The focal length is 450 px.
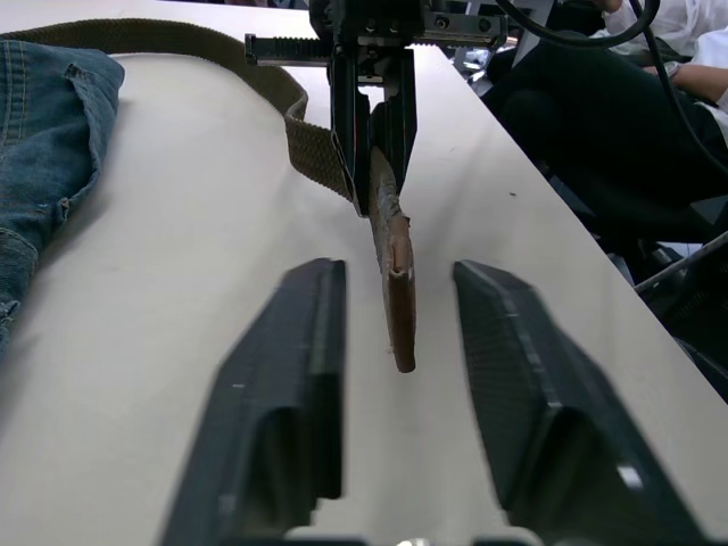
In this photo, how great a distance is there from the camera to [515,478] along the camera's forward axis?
6.8 centimetres

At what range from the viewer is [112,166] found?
0.27 m

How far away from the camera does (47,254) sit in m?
0.21

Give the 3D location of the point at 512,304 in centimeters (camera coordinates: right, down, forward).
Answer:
(2.5, 0.5, 7.3)

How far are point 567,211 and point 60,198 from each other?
1.011 feet

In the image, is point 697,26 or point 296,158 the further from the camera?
point 697,26

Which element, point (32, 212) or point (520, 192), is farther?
point (520, 192)

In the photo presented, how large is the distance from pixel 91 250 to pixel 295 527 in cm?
20.0

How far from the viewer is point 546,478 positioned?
65 mm

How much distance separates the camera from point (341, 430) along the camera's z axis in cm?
6.6

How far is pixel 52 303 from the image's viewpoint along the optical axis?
19.1 centimetres

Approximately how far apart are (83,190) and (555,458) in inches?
9.99

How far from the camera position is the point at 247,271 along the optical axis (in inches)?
8.68

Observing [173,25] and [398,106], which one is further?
[173,25]

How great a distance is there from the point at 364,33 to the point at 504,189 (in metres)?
0.17

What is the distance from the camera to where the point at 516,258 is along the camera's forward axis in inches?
10.23

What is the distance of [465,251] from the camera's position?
0.843ft

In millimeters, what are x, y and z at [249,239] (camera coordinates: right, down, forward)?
(-59, -17, 238)

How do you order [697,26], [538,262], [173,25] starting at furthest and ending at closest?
1. [697,26]
2. [173,25]
3. [538,262]

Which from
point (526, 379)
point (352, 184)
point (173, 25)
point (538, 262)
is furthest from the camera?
point (173, 25)

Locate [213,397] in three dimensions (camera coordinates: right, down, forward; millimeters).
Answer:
(-21, 18, 62)

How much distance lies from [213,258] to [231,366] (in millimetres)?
170

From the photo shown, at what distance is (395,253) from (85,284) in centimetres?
16.5
